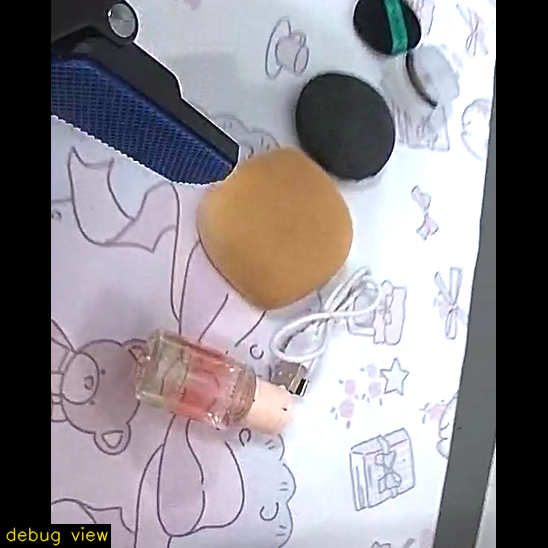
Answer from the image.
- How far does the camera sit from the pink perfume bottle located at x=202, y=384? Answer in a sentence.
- The camera sees the pink perfume bottle located at x=202, y=384 at a depth of 0.185 m.
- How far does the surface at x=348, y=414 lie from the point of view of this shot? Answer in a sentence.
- The camera is separated from the surface at x=348, y=414 by 0.240 m.
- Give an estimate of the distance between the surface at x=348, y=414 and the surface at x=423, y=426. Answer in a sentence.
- The estimated distance from the surface at x=423, y=426 to the surface at x=348, y=414 is 0.053 m.
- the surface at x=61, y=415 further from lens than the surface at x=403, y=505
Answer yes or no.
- No
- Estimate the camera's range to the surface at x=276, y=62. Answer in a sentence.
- The distance from the camera to the surface at x=276, y=62 is 0.235 m.
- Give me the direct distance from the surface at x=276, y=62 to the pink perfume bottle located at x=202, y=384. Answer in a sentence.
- The distance of the surface at x=276, y=62 from the pink perfume bottle located at x=202, y=384 is about 0.153 m.
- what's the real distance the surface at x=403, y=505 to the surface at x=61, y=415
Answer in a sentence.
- The straight-line distance between the surface at x=403, y=505 and the surface at x=61, y=415 is 0.185 m.
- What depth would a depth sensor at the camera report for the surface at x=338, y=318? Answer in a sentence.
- In camera coordinates, the surface at x=338, y=318 has a depth of 0.234 m.
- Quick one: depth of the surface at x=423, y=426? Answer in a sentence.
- The depth of the surface at x=423, y=426 is 0.263 m.
